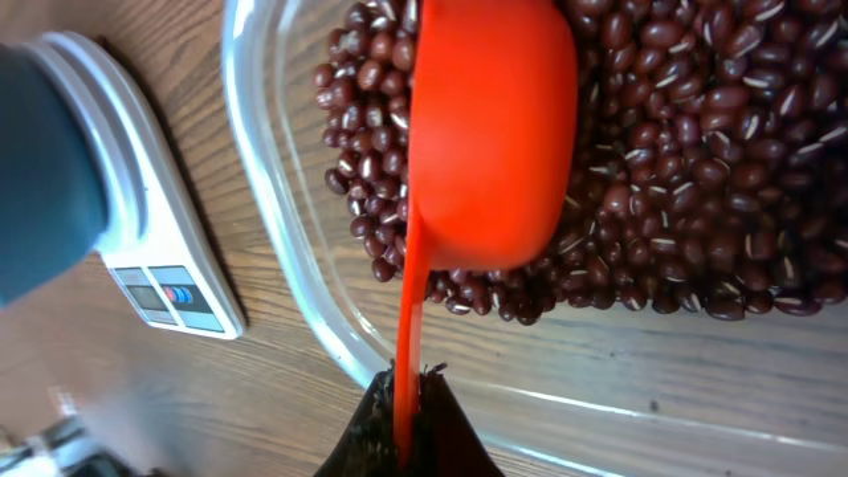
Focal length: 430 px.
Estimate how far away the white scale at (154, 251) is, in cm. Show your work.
Physical size ≈ 21.3 cm
Edge pixels: (59, 33), (192, 332)
Size in the image = √((192 − 59)² + (332 − 33)²) = 327 px
Depth = focal length × physical size / size in the image = 430 × 21.3 / 327 = 28.0 cm
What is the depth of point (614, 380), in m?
0.16
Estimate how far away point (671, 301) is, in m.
0.10
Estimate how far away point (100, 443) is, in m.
0.87
